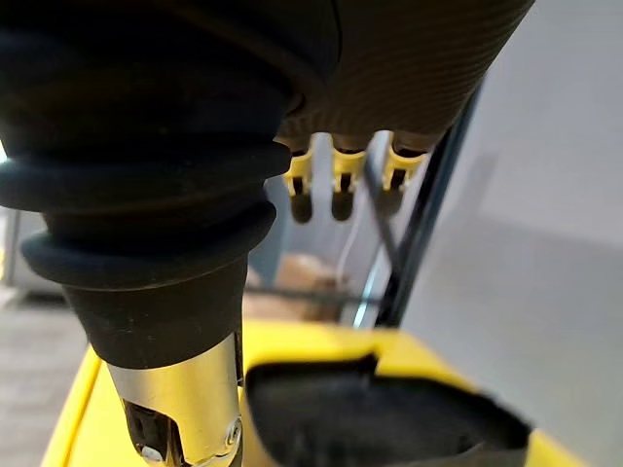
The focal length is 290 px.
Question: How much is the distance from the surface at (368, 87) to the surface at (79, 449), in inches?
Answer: about 10.4 in

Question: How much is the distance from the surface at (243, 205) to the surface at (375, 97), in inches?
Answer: about 1.6 in

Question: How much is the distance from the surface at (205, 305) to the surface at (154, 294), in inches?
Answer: about 0.4 in

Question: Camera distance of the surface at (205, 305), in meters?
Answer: about 0.062 m

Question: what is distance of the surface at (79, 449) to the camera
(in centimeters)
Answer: about 18.9 cm

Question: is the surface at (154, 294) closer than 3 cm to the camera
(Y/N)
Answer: N

